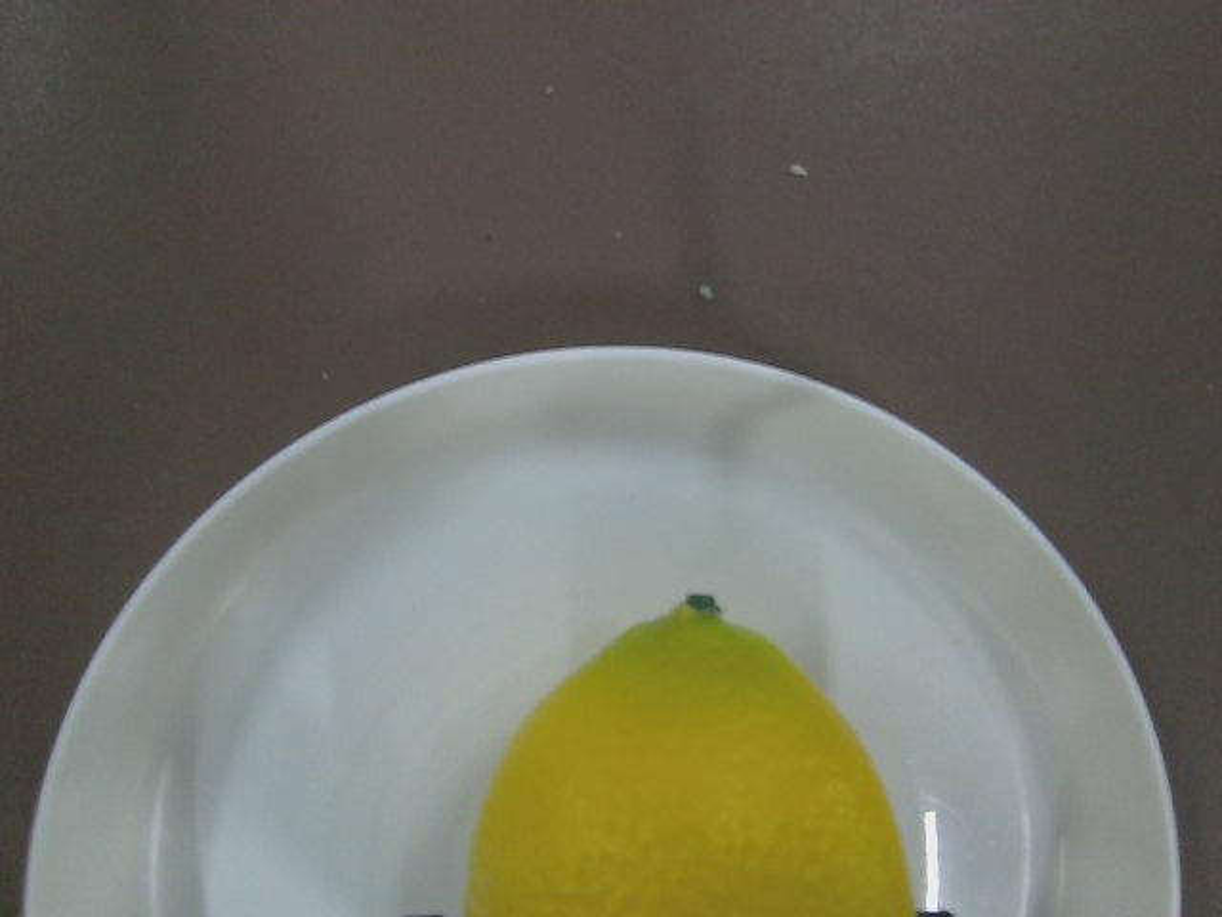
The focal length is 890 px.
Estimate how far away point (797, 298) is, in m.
0.160
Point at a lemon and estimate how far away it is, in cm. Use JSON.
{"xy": [684, 782], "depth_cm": 12.7}
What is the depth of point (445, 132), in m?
0.156
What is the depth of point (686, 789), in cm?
12.7
